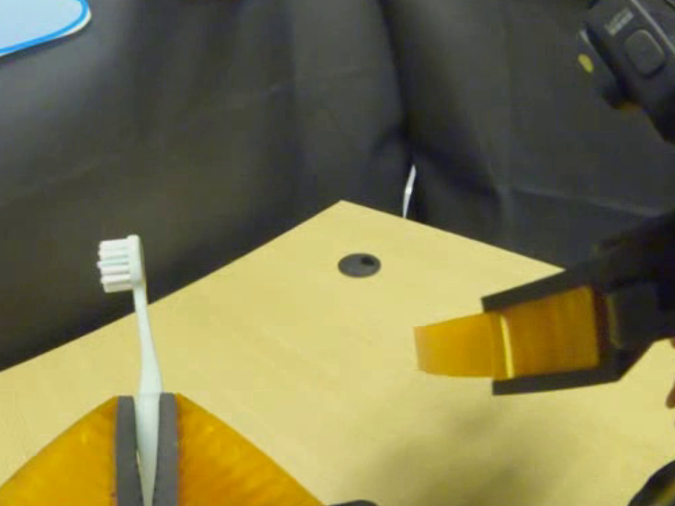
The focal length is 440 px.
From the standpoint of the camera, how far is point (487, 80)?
2.505 feet

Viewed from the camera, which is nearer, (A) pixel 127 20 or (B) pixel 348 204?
(A) pixel 127 20

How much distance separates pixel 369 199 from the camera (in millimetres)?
883

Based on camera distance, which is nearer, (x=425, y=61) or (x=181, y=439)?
(x=181, y=439)

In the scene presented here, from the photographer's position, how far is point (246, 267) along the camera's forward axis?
0.591 m

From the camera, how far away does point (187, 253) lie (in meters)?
0.610

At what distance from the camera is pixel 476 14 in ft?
2.271

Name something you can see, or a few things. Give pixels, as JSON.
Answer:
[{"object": "toothbrush", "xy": [149, 367]}]

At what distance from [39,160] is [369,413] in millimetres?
500

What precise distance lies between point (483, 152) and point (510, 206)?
5.50 inches

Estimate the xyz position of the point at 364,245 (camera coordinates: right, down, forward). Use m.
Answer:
(0.041, -0.011, 0.642)

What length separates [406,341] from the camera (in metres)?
0.464

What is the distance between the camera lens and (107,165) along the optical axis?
0.487 meters

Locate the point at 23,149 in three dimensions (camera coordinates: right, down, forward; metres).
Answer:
(-0.372, -0.144, 0.402)

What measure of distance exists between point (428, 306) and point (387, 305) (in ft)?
0.167

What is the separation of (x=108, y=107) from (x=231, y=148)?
20.3 cm

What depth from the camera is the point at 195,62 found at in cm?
53.2

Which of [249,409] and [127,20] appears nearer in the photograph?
[249,409]
